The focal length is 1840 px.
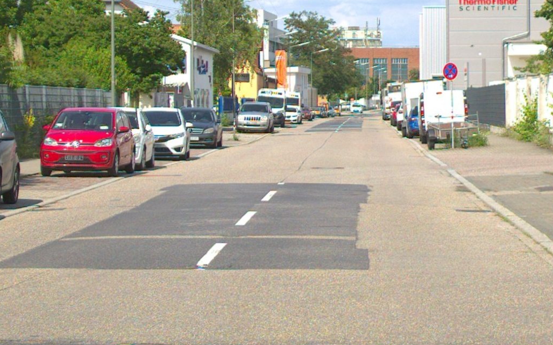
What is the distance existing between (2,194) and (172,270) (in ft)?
37.7

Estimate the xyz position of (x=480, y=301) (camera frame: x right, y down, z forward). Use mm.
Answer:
(1542, 968, 13902)

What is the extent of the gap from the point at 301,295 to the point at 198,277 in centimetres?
161

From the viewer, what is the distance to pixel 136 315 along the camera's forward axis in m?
13.0

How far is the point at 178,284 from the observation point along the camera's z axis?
15.1m

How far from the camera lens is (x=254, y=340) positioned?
11.8m

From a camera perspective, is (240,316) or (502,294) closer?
(240,316)

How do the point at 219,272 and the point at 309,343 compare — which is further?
the point at 219,272

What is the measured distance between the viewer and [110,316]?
12.9 metres

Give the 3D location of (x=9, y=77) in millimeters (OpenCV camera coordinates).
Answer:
(-6617, -2338, 45860)

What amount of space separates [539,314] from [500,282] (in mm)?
2370

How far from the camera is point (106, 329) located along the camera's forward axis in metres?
12.2

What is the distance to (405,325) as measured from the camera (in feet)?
40.8

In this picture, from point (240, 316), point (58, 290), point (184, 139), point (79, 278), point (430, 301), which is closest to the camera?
point (240, 316)

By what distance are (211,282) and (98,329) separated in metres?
3.04

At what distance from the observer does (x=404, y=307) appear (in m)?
13.5

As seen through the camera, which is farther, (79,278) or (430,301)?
(79,278)

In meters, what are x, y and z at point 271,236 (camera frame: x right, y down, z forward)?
(-0.05, 0.70, 20.33)

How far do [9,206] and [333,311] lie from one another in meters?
14.4

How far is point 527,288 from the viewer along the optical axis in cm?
1478

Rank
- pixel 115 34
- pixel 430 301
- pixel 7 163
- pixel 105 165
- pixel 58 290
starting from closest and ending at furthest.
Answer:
pixel 430 301, pixel 58 290, pixel 7 163, pixel 105 165, pixel 115 34

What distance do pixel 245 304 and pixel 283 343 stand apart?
1986mm

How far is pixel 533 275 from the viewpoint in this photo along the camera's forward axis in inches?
627
